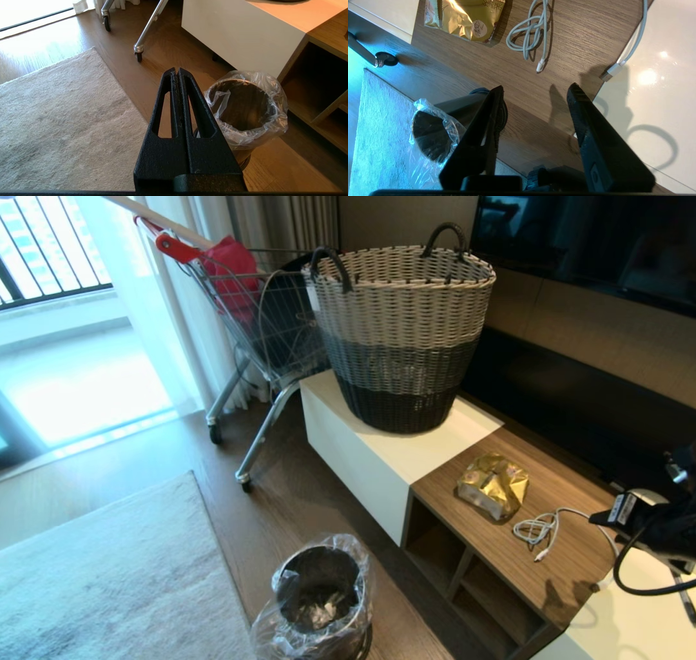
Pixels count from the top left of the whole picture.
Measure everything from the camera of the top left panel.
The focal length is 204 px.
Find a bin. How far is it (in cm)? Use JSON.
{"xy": [245, 107], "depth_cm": 69.2}
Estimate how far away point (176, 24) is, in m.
1.391
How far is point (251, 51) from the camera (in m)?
0.830
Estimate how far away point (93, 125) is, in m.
0.889
